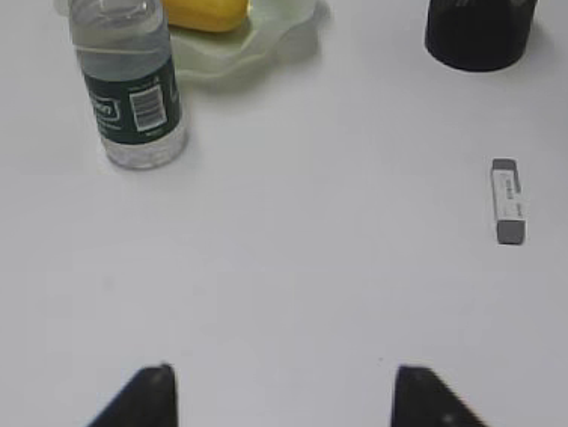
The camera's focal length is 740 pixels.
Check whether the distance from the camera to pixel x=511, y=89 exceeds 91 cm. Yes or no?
No
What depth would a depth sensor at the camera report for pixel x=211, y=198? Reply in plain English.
Pixel x=211, y=198 lies at roughly 48.8 cm from the camera.
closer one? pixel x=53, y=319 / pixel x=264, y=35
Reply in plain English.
Between pixel x=53, y=319 and pixel x=264, y=35, the one more in the foreground is pixel x=53, y=319.
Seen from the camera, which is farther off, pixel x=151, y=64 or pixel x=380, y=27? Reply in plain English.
Checking pixel x=151, y=64 against pixel x=380, y=27, the farther from the camera turns out to be pixel x=380, y=27.
